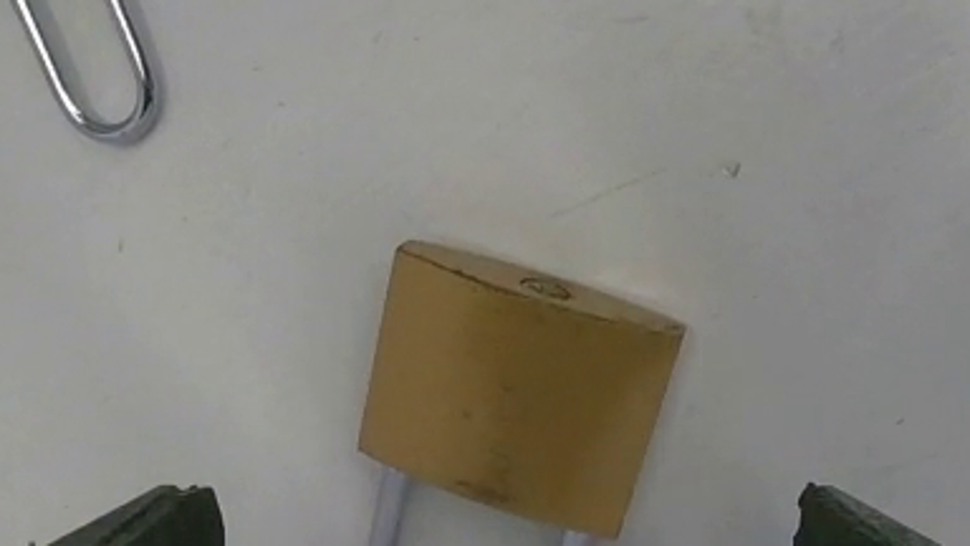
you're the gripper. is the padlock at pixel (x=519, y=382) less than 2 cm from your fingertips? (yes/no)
no
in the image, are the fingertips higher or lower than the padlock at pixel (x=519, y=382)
lower
